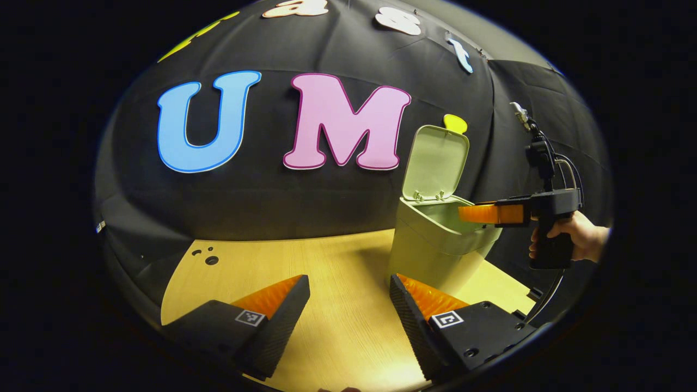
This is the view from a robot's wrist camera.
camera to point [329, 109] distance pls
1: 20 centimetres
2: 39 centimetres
2
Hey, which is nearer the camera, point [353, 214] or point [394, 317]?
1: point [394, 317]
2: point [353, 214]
1
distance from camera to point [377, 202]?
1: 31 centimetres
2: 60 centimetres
2
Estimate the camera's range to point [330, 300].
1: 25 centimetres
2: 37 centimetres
2
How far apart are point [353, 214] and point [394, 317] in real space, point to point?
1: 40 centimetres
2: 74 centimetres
1
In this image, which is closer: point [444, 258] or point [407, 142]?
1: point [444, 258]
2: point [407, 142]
1
